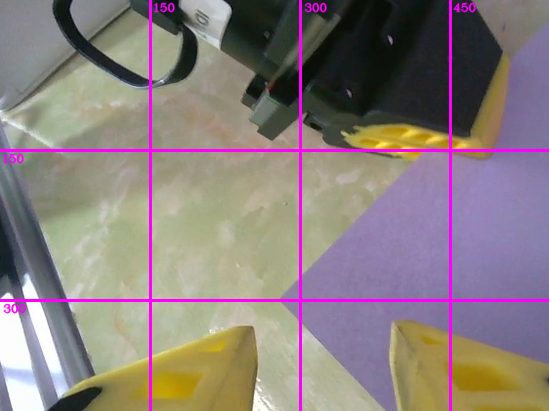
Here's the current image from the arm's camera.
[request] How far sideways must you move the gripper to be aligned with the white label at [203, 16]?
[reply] Best guess: 1.5 inches to the left.
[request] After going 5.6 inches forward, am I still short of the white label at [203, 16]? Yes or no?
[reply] No.
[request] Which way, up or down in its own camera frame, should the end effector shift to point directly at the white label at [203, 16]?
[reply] Up, as the camera sees it.
